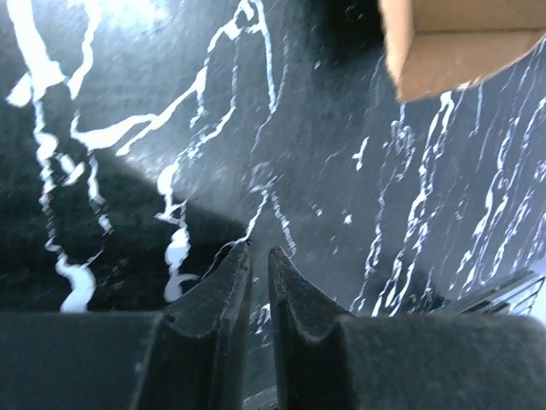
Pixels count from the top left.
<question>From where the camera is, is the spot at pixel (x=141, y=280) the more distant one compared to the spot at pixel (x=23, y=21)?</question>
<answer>Yes</answer>
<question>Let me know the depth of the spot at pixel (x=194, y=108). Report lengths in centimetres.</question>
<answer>11.6 cm</answer>
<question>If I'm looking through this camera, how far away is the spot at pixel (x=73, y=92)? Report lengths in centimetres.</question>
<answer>9.2 cm</answer>
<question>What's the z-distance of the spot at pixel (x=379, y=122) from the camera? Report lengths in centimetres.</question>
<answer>18.3 cm</answer>
